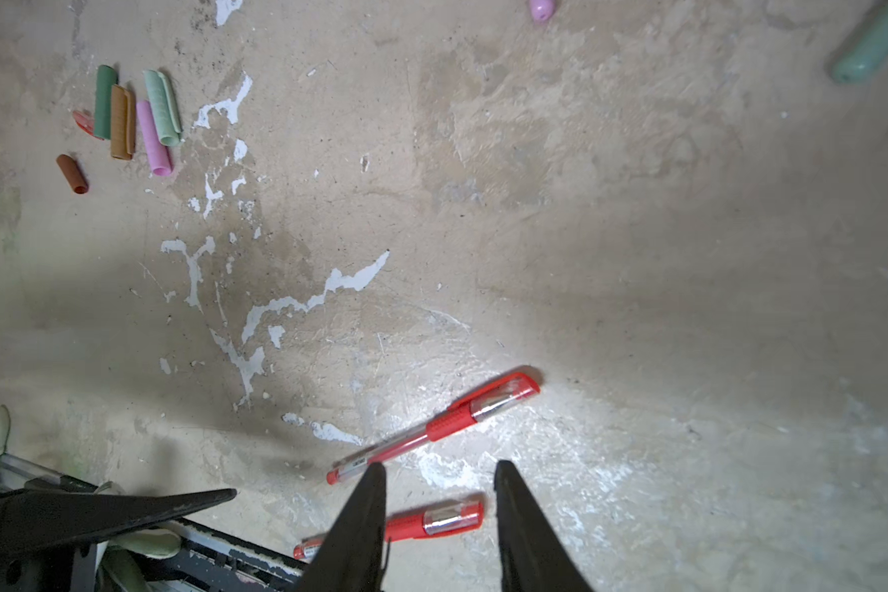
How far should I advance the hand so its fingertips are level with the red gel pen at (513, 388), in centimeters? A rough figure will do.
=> 7 cm along the approach axis.
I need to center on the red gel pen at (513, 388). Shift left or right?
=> I'd say right.
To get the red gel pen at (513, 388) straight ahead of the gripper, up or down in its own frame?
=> Shift down.
